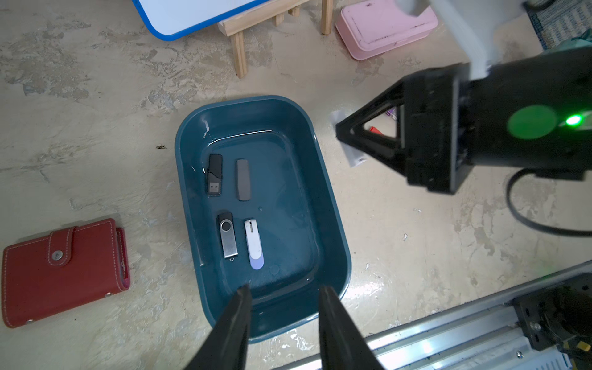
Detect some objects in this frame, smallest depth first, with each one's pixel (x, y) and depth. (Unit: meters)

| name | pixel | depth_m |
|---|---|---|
| USB flash drive | [224, 220] | 0.266 |
| USB flash drive | [256, 259] | 0.268 |
| USB flash drive | [214, 174] | 0.279 |
| USB flash drive | [243, 180] | 0.286 |
| dark teal plastic tray | [293, 203] | 0.299 |
| pink case | [368, 29] | 0.356 |

